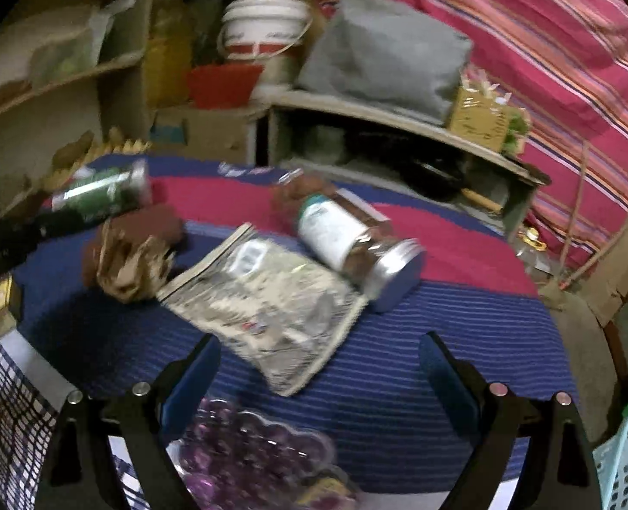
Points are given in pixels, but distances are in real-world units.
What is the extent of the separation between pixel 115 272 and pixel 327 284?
15.5 cm

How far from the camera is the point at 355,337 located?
0.173 m

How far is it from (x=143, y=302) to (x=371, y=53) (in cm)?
72.9

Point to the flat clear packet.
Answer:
(266, 308)

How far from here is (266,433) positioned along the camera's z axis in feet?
0.363

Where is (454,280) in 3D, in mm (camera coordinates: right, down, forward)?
(128, 23, 217)

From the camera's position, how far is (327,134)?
2.309 ft

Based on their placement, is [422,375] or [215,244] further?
[215,244]

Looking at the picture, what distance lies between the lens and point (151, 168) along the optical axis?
1.072ft

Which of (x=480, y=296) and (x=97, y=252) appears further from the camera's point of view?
(x=480, y=296)

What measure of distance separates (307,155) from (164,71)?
549 mm

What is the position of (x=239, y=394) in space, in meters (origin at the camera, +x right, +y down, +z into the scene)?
(-0.043, 0.080, 0.134)

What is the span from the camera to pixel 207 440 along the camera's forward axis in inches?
4.03

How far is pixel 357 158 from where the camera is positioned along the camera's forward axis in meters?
0.822

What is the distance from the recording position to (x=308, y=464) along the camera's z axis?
10.0cm

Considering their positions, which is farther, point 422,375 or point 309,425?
point 422,375

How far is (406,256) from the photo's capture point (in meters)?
0.162

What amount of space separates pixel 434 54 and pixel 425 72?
6.0cm
